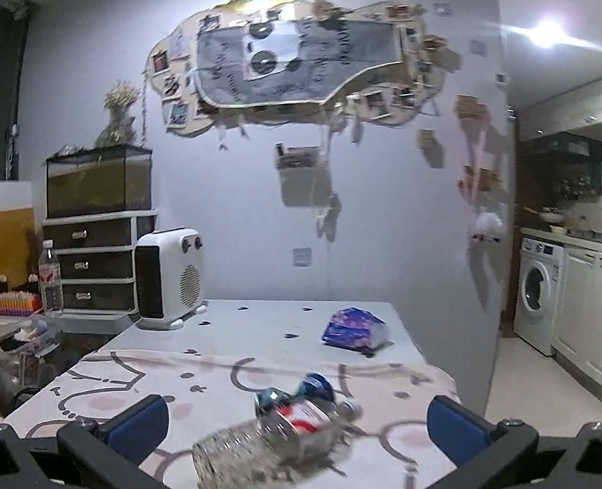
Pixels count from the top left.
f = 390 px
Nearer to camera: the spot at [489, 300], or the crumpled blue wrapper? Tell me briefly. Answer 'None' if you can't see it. Going with the crumpled blue wrapper.
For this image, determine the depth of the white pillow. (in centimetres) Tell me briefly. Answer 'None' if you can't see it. None
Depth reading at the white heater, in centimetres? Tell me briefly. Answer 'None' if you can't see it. The camera is 91.4 cm from the white heater.
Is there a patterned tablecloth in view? yes
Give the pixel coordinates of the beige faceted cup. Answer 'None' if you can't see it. None
